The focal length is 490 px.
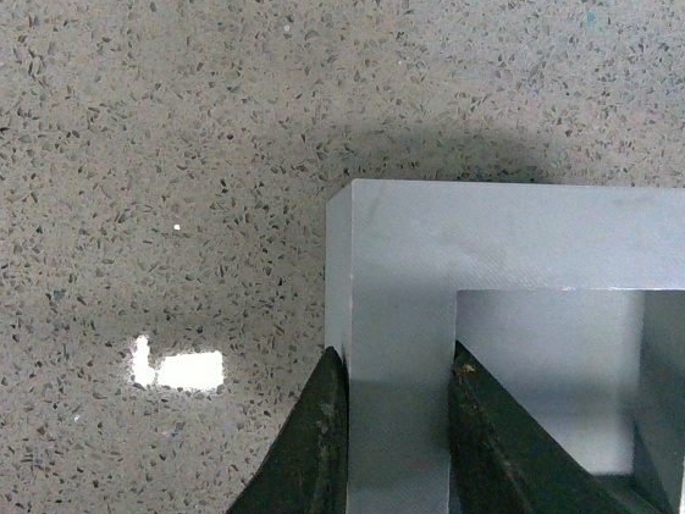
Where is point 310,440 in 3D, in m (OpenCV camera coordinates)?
(-0.005, 0.027, 0.071)

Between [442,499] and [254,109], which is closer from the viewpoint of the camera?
[442,499]

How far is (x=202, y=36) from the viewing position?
0.520 ft

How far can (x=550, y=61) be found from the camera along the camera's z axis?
17.8 cm

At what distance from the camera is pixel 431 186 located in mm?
90

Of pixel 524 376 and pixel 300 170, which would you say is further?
pixel 300 170

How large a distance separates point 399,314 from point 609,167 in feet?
0.45

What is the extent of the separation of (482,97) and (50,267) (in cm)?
15.5

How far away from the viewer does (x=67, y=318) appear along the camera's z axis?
153 mm

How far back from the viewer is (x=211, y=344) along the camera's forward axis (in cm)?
16.0

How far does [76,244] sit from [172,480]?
0.08 meters

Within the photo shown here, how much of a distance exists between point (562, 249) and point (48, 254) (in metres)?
0.15

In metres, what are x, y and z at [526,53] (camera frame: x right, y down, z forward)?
(0.066, -0.073, 0.177)

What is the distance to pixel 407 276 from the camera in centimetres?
8.9

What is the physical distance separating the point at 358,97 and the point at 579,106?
0.272ft

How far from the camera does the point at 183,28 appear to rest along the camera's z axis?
0.16 metres

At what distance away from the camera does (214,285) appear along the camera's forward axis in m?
0.16

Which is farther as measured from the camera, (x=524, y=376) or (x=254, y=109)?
(x=254, y=109)

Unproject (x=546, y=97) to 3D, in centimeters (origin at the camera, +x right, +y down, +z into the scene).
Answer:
(7.4, -5.8, 17.8)

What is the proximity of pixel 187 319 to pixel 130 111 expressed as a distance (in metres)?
0.07

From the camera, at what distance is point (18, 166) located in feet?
0.49
